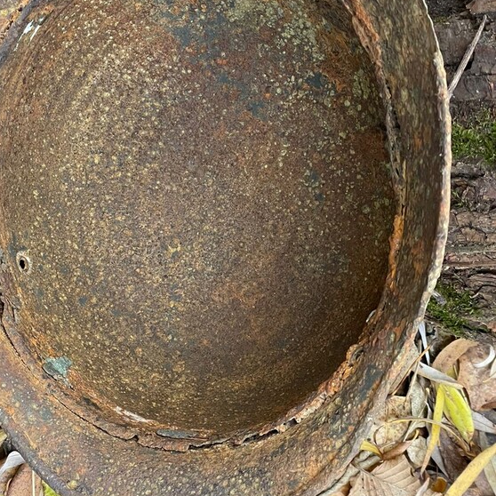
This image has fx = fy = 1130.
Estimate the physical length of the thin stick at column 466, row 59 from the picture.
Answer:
about 0.033m
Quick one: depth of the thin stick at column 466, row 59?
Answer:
about 0.417m
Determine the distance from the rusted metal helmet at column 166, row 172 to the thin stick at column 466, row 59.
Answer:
about 0.123m
